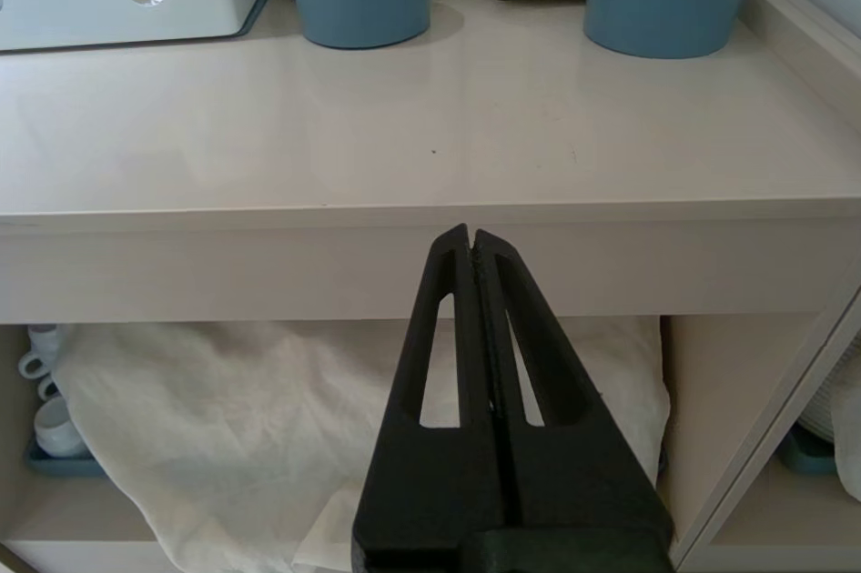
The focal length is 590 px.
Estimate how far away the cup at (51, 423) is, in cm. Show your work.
Physical size ≈ 7.3 cm
Edges: (42, 403), (67, 456)
Apparent size = √((67 − 42)² + (456 − 403)²) = 59 px
Depth = focal length × physical size / apparent size = 590 × 7.3 / 59 = 73.0 cm
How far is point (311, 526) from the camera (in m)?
0.687
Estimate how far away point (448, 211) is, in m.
0.336
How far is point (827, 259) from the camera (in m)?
0.361
